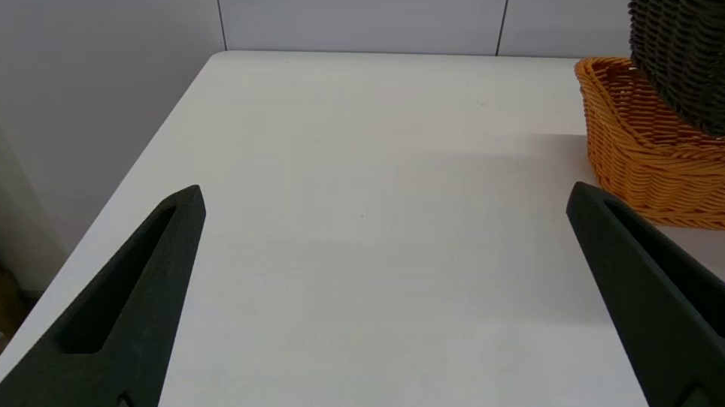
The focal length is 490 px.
Input: Tell me how far into the scene the surface at (38,223) sits, measured from the camera.
(a) 37.8 cm (b) 62.3 cm (c) 102.4 cm (d) 23.0 cm
Output: (c)
Input: Tell me how far into the scene the surface at (327,341) sits, measured from the camera.
(a) 56.7 cm (b) 97.3 cm (c) 33.0 cm (d) 167.0 cm
Output: (c)
Input: Tell me how far into the scene the surface at (107,288) sits, measured from the camera.
(a) 4.7 cm (b) 8.4 cm
Output: (b)
Input: Tell me how far into the scene the surface at (259,123) sits, measured from the camera.
(a) 10.7 cm (b) 18.5 cm (c) 31.9 cm (d) 55.0 cm
Output: (d)
Input: Tell me how far into the scene the surface at (543,172) sits, measured from the camera.
(a) 32.3 cm (b) 50.0 cm
Output: (b)
Input: Tell me how far into the scene the surface at (429,265) sits, measured from the camera.
(a) 21.0 cm (b) 39.1 cm
Output: (b)
